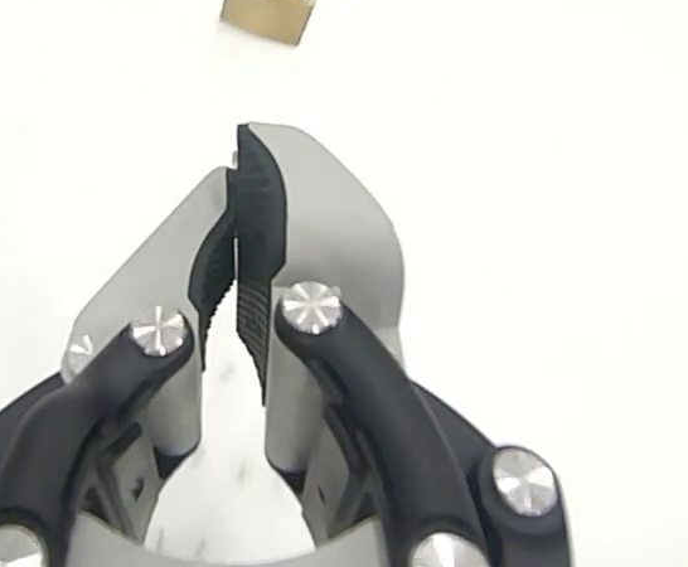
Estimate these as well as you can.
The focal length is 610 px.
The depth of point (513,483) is 8.0 cm.
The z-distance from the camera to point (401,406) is 8.2 cm.
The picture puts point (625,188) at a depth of 34.0 cm.
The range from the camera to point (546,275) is 30.3 cm.
